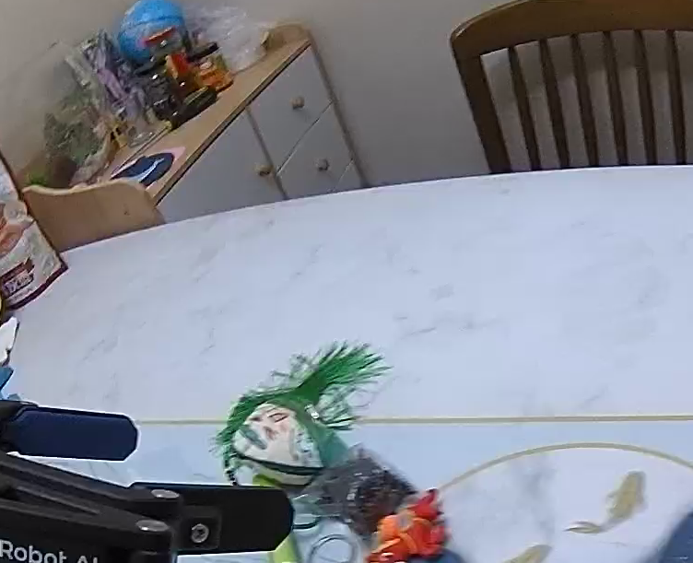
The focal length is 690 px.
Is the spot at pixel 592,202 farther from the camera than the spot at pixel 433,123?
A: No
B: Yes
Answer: A
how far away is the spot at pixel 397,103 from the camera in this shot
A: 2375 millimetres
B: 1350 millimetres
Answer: B
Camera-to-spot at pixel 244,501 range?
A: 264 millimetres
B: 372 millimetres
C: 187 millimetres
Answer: C
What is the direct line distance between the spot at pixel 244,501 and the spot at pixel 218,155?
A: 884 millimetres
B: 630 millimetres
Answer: A
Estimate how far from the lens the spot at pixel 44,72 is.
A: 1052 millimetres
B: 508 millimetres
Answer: A
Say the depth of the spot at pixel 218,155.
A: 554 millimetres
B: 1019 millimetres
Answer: B
